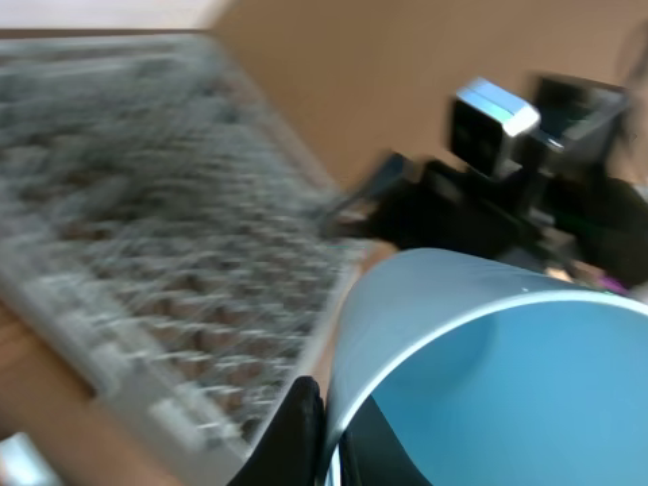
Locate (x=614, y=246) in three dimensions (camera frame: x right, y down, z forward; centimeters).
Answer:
(19.8, 0.2, 29.3)

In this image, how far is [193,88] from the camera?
74.1 cm

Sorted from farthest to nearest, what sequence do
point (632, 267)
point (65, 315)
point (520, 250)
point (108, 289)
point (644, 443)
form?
point (108, 289) > point (65, 315) > point (632, 267) > point (520, 250) > point (644, 443)

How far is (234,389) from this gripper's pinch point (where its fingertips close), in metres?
0.455

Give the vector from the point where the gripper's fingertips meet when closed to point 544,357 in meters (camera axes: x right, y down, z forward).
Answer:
(0.061, -0.002, 0.026)

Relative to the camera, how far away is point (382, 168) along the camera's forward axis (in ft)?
0.938

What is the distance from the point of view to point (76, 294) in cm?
37.2

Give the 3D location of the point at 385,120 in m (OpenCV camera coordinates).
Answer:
(0.126, -0.250, 0.897)

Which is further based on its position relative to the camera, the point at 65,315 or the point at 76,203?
the point at 76,203

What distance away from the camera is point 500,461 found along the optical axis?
11.8 centimetres

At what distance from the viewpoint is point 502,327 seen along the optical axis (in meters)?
0.139

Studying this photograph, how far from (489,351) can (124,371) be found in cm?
33.9

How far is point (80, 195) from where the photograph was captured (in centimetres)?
50.1

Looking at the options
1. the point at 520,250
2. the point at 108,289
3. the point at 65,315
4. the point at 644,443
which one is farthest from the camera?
the point at 108,289

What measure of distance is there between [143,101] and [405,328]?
66.7cm

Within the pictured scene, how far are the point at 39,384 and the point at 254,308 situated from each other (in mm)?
274

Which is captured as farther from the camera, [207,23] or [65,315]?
[207,23]

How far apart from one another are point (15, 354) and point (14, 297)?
0.050 m

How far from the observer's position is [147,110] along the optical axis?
2.121 ft

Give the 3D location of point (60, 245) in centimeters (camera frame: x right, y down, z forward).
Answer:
(-27.2, 0.2, 45.3)

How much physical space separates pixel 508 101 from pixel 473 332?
140 millimetres

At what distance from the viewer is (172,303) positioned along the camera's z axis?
20.33 inches

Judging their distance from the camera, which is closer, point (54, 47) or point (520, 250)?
point (520, 250)

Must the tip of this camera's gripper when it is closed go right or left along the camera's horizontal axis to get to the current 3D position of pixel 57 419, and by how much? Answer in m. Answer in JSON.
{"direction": "left", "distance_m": 0.231}

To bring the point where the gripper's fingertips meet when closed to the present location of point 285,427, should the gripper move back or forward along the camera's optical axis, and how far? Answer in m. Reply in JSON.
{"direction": "back", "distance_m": 0.026}

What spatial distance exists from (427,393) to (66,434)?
36.6cm

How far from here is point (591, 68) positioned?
2.451 ft
